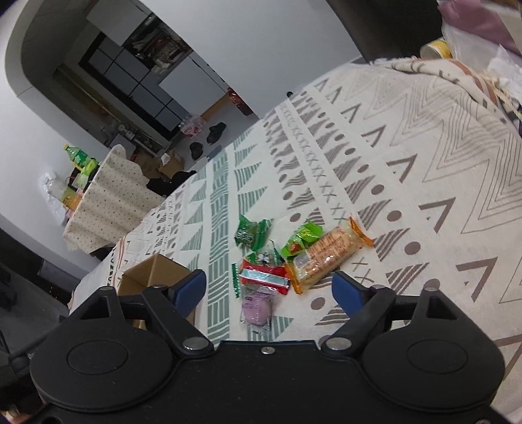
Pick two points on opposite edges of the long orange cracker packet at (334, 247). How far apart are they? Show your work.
Actual size: about 10.0 cm
Endpoints: (290, 279), (360, 230)
Apparent size = sqrt((360 - 290)^2 + (279 - 230)^2) = 85 px
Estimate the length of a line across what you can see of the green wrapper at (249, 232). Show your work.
Actual size: about 4.8 cm
Endpoints: (237, 229), (267, 237)
Apparent size = sqrt((267 - 237)^2 + (237 - 229)^2) = 31 px
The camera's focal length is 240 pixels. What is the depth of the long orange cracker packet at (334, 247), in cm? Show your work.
Depth = focal length * actual size / apparent size = 240 * 10.0 / 85 = 28.2 cm
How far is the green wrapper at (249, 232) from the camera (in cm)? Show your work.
Depth = focal length * actual size / apparent size = 240 * 4.8 / 31 = 37.2 cm
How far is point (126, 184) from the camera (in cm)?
98.8
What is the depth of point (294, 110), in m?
0.520
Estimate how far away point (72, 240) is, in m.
0.879
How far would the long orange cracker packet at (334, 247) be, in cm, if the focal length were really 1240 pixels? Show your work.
Depth = focal length * actual size / apparent size = 1240 * 10.0 / 85 = 145.9 cm
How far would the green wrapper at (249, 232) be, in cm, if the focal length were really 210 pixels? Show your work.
Depth = focal length * actual size / apparent size = 210 * 4.8 / 31 = 32.5 cm
